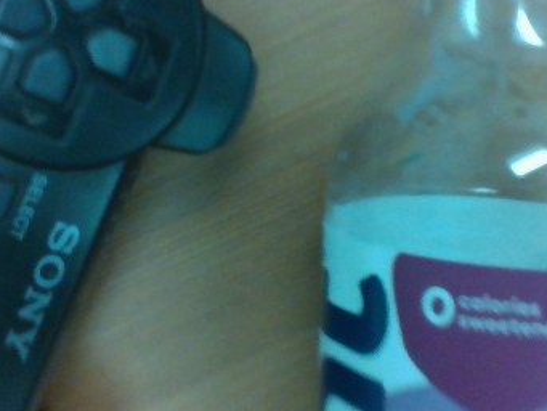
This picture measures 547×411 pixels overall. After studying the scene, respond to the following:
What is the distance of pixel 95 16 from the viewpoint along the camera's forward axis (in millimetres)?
146

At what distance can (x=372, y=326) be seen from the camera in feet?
0.49

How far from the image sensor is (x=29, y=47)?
0.474 ft

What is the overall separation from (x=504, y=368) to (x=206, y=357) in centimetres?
7.4

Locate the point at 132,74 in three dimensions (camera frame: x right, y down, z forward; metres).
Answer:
(-0.022, -0.020, 0.150)

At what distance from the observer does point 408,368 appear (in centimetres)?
14.7

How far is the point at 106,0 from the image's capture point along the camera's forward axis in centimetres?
14.6

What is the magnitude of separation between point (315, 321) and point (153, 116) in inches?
2.56

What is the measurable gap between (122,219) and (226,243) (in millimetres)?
21

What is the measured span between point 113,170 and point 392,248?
46 millimetres

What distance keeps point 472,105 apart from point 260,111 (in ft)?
0.16

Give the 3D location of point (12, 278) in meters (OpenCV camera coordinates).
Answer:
(-0.041, 0.011, 0.157)

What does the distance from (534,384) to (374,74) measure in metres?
0.07

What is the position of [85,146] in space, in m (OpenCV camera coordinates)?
(-0.029, -0.009, 0.151)

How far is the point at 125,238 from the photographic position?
0.19 metres

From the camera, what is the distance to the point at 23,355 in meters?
0.16

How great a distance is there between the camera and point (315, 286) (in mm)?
197

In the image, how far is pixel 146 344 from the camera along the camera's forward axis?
19.7 cm
